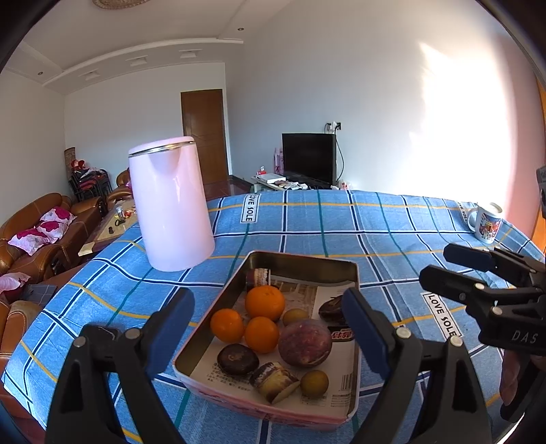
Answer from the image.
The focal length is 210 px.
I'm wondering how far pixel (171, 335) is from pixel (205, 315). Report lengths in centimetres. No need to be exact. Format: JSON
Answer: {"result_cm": 12}
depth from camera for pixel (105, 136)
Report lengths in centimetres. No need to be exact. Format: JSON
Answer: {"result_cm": 274}
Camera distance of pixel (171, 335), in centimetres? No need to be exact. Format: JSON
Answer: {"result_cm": 8}
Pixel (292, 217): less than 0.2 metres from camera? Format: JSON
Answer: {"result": false}
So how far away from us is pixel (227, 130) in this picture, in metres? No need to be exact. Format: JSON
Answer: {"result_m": 4.02}
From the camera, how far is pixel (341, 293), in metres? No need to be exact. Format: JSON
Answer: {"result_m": 0.26}
